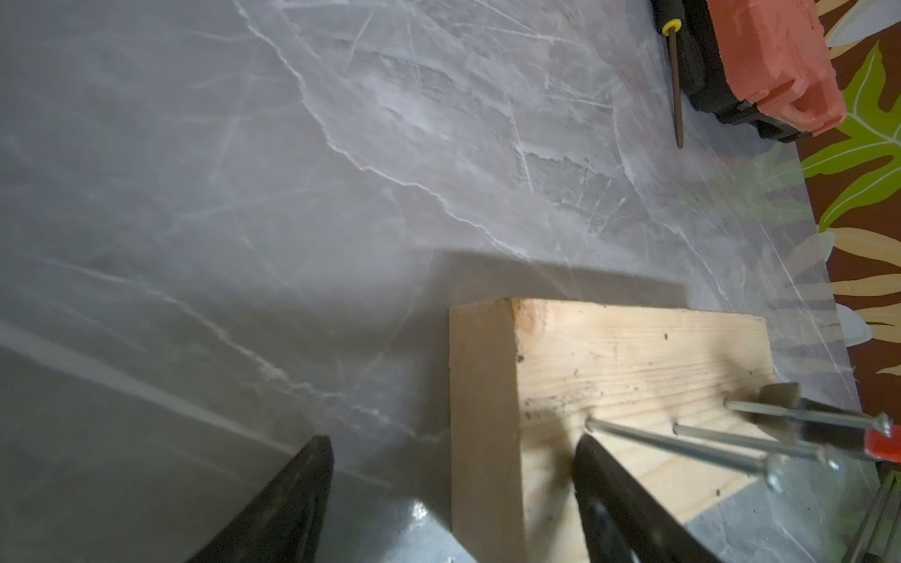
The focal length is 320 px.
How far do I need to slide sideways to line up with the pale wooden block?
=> Right: 31 millimeters
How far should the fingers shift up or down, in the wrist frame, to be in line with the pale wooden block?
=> Up: 21 millimeters
